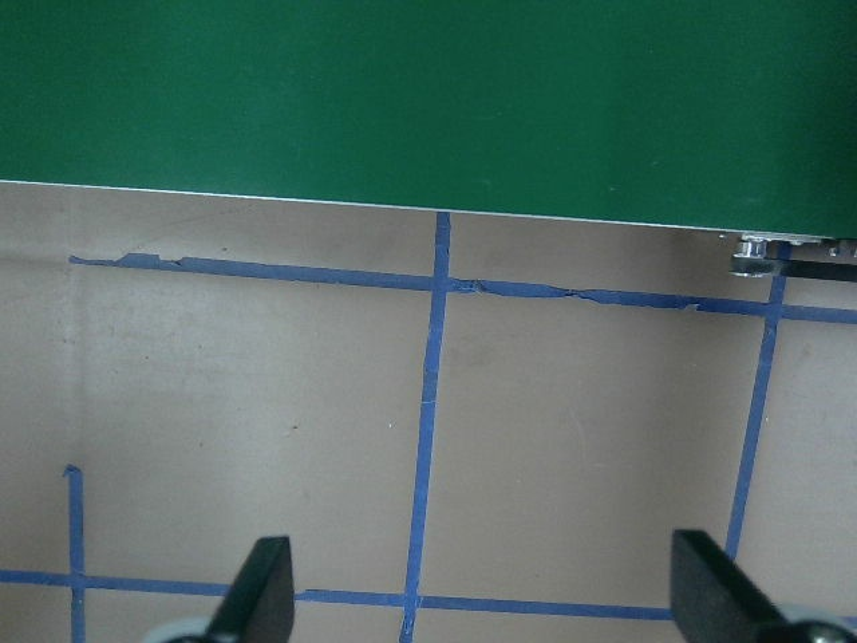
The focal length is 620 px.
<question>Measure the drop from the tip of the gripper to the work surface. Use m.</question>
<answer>0.282 meters</answer>
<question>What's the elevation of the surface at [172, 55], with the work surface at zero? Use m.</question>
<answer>0.071 meters</answer>
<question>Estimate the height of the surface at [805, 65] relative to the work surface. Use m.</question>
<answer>0.071 meters</answer>
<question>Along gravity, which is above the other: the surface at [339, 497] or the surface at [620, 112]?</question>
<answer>The surface at [620, 112]</answer>
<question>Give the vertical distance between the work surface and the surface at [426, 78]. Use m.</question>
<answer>0.072 meters</answer>
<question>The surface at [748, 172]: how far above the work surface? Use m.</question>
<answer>0.074 meters</answer>
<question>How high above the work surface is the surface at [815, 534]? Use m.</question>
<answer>0.000 meters</answer>
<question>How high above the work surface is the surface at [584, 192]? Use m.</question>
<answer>0.075 meters</answer>
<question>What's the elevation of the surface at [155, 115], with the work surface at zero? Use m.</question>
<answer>0.073 meters</answer>
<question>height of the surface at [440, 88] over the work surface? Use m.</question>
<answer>0.072 meters</answer>
